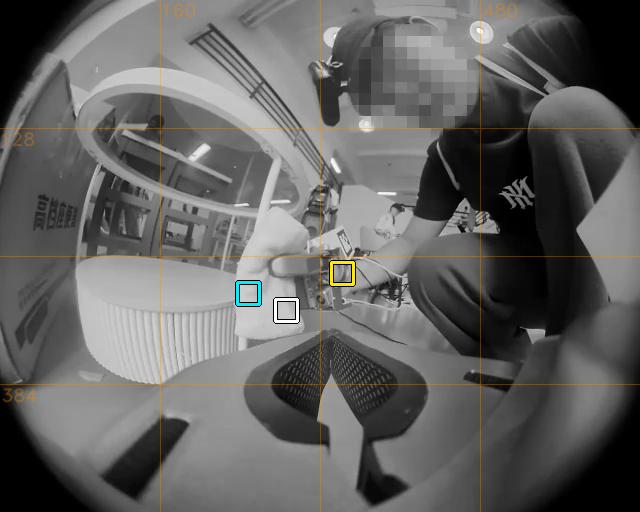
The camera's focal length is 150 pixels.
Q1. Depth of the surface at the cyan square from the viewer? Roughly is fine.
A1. 0.15m

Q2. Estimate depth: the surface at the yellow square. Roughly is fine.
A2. 0.26m

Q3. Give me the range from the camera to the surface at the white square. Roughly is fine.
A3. 0.17m

